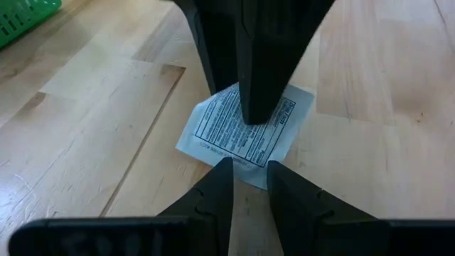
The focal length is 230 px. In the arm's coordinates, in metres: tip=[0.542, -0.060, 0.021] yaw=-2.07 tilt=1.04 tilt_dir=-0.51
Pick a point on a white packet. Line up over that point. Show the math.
White packet: at (244, 127)
Spot straight below the gripper: (250, 169)
Error right in the image ~ -0.003 m
Error up in the image ~ 0.013 m
Image right, in the arm's axes = (cos(yaw), sin(yaw)) = (cos(-2.07), sin(-2.07)) = (-0.479, -0.878)
Image up, in the arm's axes = (-sin(yaw), cos(yaw)) = (0.878, -0.479)
Move = error right * image right + error up * image up = -0.003 * (-0.479, -0.878) + 0.013 * (0.878, -0.479) = (0.013, -0.004) m
New position = tip + move = (0.542, -0.060) + (0.013, -0.004) = (0.555, -0.064) m
Distance to move = sqrt(0.013**2 + (-0.004)**2) = 0.014 m
Lined up before moving (within 0.02 m)? 0.014 < 0.02, so yes
